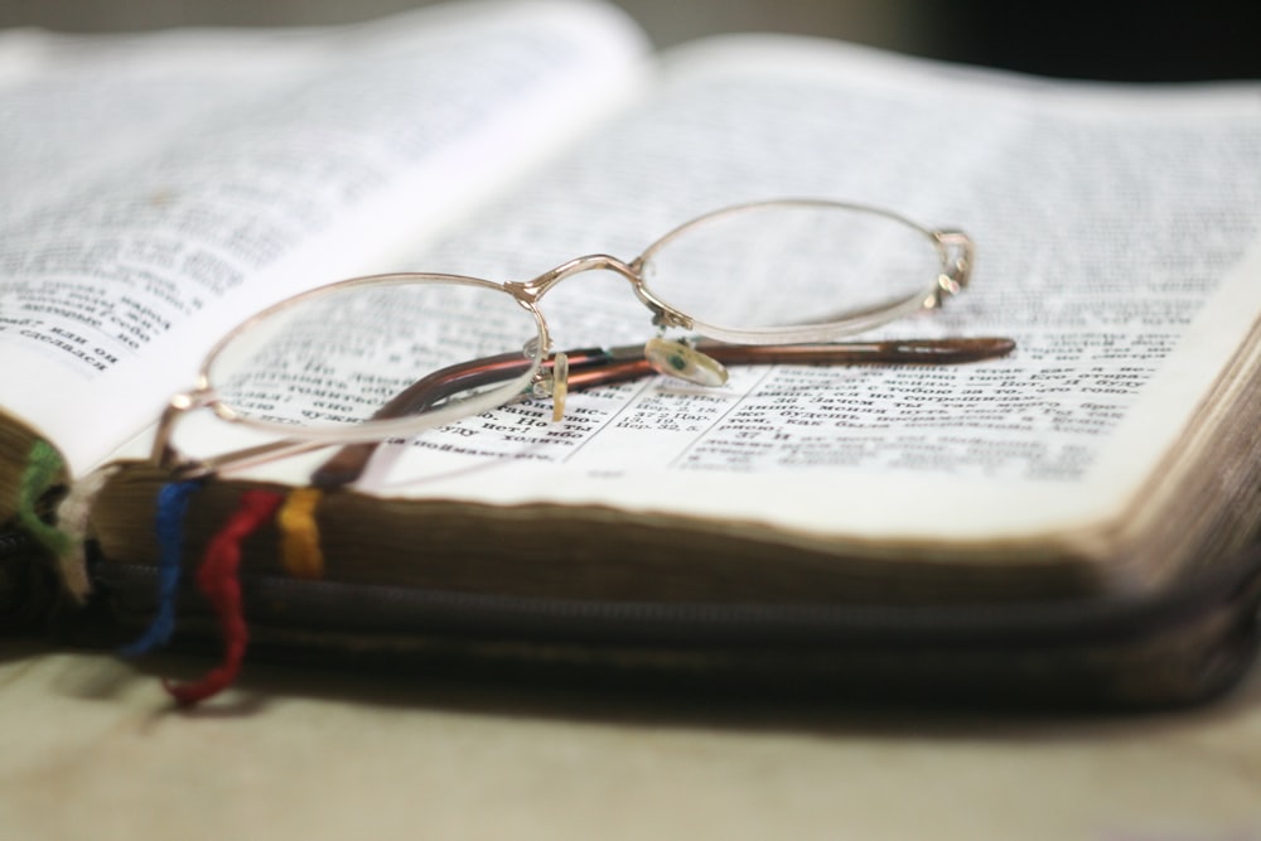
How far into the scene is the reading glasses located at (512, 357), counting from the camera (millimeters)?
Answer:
The reading glasses located at (512, 357) sits about 287 mm away.
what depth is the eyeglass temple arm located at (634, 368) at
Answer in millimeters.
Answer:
I'd estimate 291 mm.
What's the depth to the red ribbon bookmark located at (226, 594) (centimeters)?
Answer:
25.7 cm, roughly.
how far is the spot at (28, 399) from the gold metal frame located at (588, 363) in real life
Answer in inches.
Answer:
Around 3.2 in.
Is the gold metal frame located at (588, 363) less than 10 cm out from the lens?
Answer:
Nope.
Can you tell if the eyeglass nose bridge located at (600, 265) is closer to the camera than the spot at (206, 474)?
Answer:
Nope.
